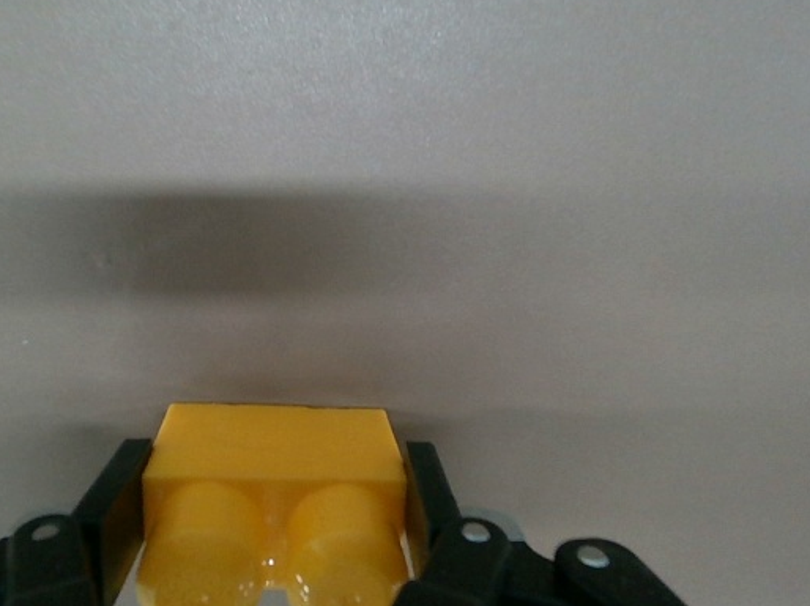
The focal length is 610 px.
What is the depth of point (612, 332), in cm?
17.8
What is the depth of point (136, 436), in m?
0.173
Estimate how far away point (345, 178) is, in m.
0.164
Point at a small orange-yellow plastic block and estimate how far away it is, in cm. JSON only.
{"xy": [268, 495], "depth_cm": 14.0}
